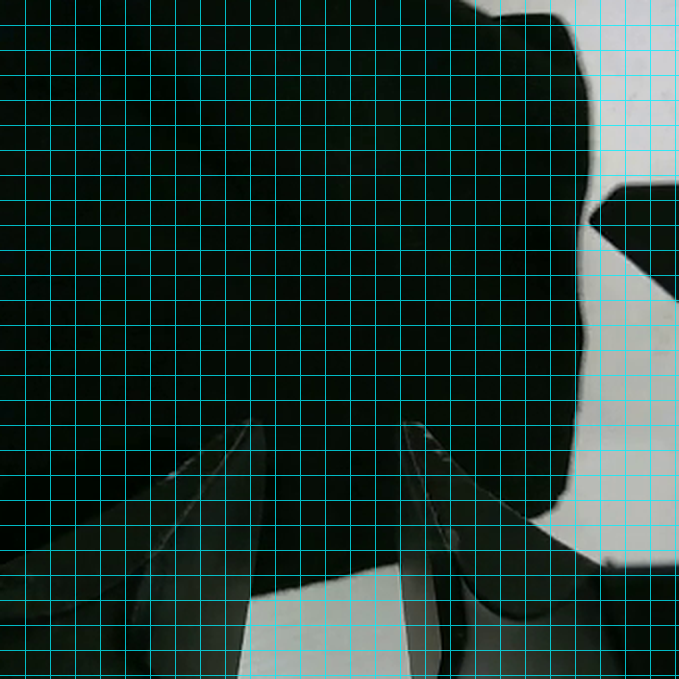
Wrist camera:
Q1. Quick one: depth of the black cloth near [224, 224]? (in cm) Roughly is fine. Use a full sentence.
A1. From where the picture was taken, the black cloth near [224, 224] is about 18 cm away.

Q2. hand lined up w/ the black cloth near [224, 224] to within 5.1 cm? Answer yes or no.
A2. Yes.

